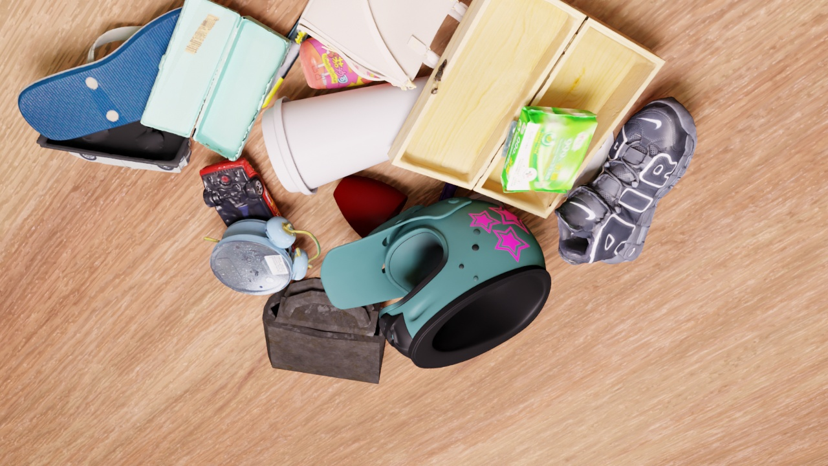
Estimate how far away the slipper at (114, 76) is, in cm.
77.8
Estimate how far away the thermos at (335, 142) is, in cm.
77.3
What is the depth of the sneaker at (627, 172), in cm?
76.3
